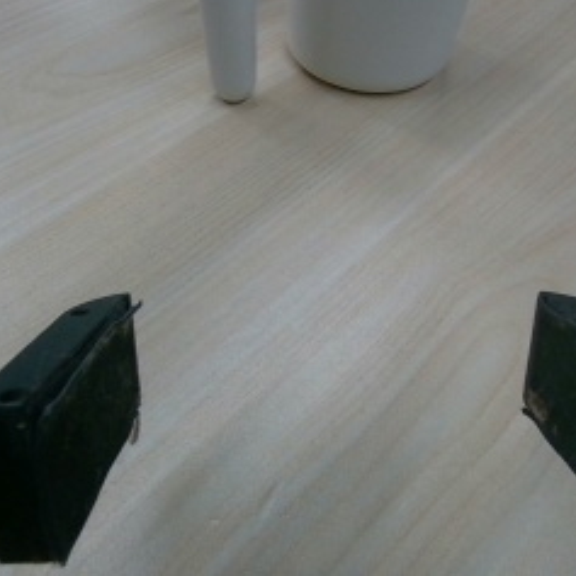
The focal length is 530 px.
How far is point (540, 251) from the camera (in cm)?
17.3
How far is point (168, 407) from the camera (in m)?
0.14
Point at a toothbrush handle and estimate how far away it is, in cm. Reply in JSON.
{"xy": [232, 47], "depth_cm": 18.9}
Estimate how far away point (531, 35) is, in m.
0.25
